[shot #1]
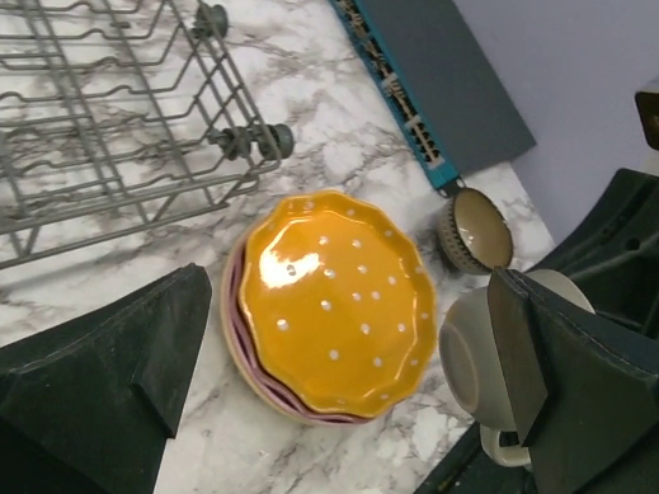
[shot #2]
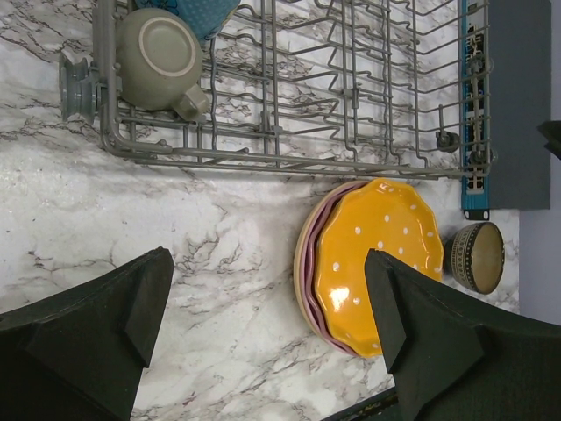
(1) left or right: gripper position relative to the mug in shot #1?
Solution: left
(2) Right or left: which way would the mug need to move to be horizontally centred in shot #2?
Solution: right
